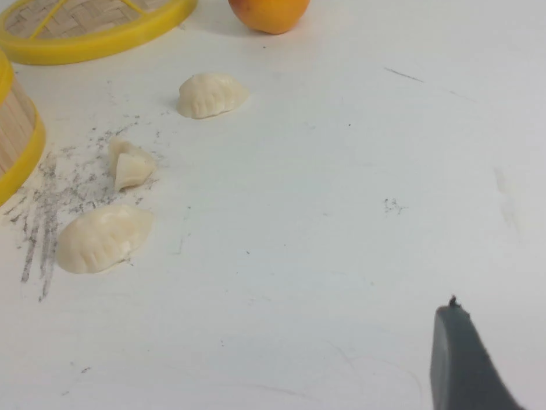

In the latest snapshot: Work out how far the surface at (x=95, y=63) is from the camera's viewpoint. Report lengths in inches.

approx. 18.1 in

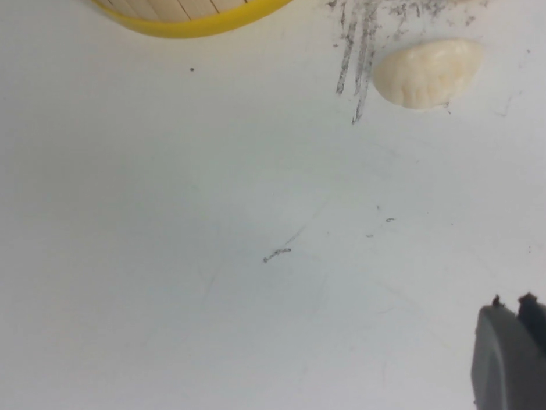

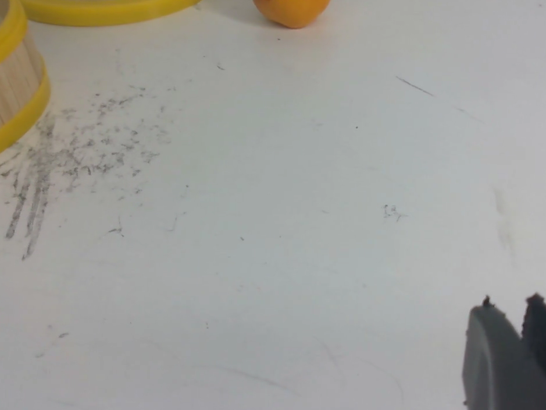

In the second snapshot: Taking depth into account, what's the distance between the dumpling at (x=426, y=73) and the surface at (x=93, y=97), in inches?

approx. 8.2 in

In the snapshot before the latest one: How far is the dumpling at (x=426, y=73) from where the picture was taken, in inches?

approx. 10.3 in

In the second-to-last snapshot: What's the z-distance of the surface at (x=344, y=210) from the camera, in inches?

approx. 10.5 in

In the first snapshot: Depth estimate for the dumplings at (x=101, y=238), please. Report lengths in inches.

approx. 11.8 in

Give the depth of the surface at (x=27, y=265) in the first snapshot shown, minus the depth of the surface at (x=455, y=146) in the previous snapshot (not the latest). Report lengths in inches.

1.9 in

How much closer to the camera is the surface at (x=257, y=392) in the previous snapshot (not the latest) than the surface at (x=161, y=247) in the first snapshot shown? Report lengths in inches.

1.6 in

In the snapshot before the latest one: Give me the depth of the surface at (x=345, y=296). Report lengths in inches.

approx. 10.0 in

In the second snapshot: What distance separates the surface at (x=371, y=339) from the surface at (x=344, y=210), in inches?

approx. 2.5 in

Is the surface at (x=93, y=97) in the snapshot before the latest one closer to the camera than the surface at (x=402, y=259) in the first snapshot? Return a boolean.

false

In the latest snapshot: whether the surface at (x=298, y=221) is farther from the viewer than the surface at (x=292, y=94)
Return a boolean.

false

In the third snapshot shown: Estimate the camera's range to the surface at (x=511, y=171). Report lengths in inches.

approx. 11.9 in

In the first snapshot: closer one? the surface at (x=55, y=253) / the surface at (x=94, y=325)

the surface at (x=94, y=325)

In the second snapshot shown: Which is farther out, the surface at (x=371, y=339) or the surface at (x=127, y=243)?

the surface at (x=127, y=243)

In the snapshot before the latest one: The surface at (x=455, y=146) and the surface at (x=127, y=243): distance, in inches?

approx. 7.3 in

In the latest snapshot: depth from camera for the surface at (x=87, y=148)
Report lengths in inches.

approx. 13.3 in

